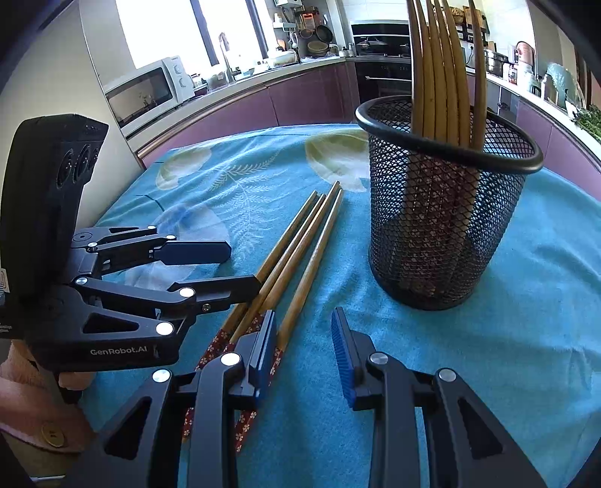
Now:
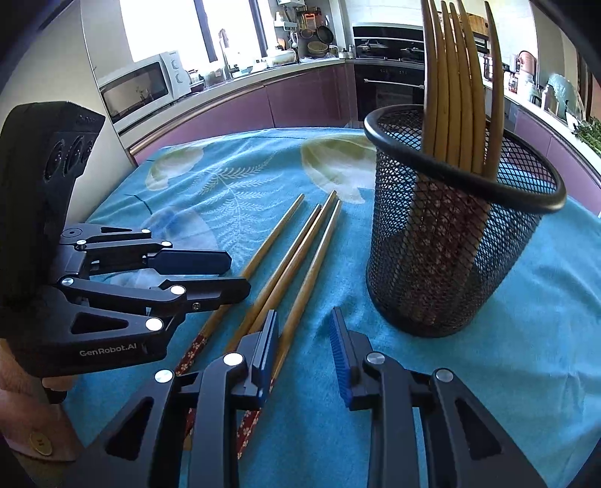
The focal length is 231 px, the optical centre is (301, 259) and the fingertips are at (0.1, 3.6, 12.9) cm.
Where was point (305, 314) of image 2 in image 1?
[311, 291]
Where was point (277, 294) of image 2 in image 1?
[284, 276]
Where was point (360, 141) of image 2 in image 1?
[361, 135]
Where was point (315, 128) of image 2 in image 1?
[318, 124]
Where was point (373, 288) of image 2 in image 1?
[375, 265]
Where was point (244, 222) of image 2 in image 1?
[253, 213]
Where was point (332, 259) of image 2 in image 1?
[336, 241]
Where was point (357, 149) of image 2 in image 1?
[358, 143]
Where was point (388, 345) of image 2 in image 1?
[391, 318]
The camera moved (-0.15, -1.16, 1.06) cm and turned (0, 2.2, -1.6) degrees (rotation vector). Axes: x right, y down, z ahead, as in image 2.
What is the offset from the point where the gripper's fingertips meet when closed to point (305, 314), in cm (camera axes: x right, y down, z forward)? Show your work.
In image 1: (311, 291)
Lens distortion: small
Without the rotation = (311, 291) rotated by (0, -2.2, 1.6) degrees = (301, 291)
Parallax in y = 291 - 314 = -23 px
Pixels from centre = 291 - 259 = 32 px
Depth = (focal length * move down - pixels from centre * move ahead) / parallax = (231 * (-1.16) - 32 * 1.06) / (-23) = (-267.96 - 33.92) / (-23) = -301.88 / (-23) = 13.1 cm
Right of the camera = (x - centre x) * depth / focal length = (305 - 301) * 13.1 / 231 = 0.2 cm
Down from the camera = (y - centre y) * depth / focal length = (314 - 259) * 13.1 / 231 = 3.1 cm
From the fingertips = (right, down, depth) - fingertips = (0.2, 3.1, 13.1) - (0.1, 3.6, 12.9) = (0.1, -0.5, 0.2) cm
Between the fingers? yes
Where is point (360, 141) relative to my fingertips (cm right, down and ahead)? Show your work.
In image 1: (361, 135)
Lens distortion: too large to triangulate
Depth ≈ 23.5 cm
Right of the camera ≈ 6.8 cm
Down from the camera ≈ -13.6 cm
From the fingertips = (right, down, depth) - fingertips = (6.8, -13.6, 23.5) - (0.1, 3.6, 12.9) = (6.7, -17.2, 10.6) cm
Between the fingers? no
